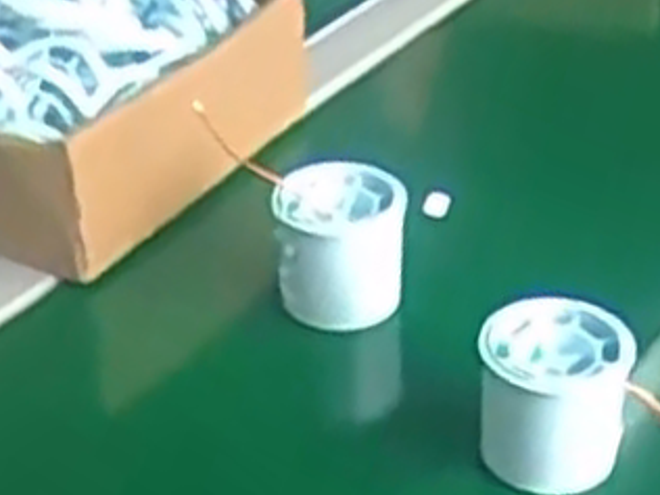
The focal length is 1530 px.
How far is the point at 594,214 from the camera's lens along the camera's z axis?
1.291 m

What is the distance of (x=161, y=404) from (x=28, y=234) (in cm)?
9.4

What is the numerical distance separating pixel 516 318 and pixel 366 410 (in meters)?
0.132

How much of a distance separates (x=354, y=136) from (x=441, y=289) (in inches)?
8.59

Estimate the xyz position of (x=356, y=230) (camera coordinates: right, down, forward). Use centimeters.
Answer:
(1.1, -0.7, 62.6)

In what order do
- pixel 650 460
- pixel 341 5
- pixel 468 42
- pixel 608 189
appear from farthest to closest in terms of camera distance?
pixel 608 189
pixel 468 42
pixel 341 5
pixel 650 460

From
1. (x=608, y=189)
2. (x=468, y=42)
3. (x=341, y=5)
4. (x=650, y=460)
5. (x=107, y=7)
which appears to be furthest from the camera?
(x=608, y=189)

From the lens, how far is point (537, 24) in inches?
43.14

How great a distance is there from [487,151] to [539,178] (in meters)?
0.053

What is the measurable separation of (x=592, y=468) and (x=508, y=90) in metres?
0.629

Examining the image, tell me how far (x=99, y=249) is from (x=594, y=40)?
567mm

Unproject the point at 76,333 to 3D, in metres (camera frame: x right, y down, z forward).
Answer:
(-0.111, 0.037, 0.670)

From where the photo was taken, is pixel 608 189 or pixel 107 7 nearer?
pixel 107 7

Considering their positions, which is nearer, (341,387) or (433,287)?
(341,387)

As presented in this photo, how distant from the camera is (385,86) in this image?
115.3cm

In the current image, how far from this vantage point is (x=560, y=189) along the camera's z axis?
126.8cm

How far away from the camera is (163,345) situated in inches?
26.75

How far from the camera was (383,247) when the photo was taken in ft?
2.077

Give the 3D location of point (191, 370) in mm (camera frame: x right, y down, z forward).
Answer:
(-61, 54, 675)

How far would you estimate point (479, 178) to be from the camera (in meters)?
1.266

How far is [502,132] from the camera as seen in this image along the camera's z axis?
1208mm

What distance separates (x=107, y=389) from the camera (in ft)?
2.180

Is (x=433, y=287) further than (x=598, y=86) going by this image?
Yes
